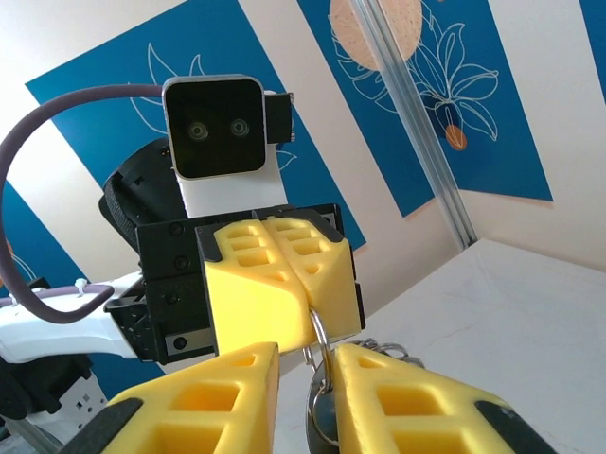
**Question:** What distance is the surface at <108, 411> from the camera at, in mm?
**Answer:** 61 mm.

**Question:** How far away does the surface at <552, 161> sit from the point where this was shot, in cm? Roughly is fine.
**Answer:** 60 cm.

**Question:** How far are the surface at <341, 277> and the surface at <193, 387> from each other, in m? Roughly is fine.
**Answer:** 0.06 m.

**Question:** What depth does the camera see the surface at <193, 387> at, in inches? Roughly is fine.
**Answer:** 3 in.

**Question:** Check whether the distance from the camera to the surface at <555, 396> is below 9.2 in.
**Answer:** Nope.

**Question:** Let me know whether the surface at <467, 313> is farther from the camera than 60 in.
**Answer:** Nope.

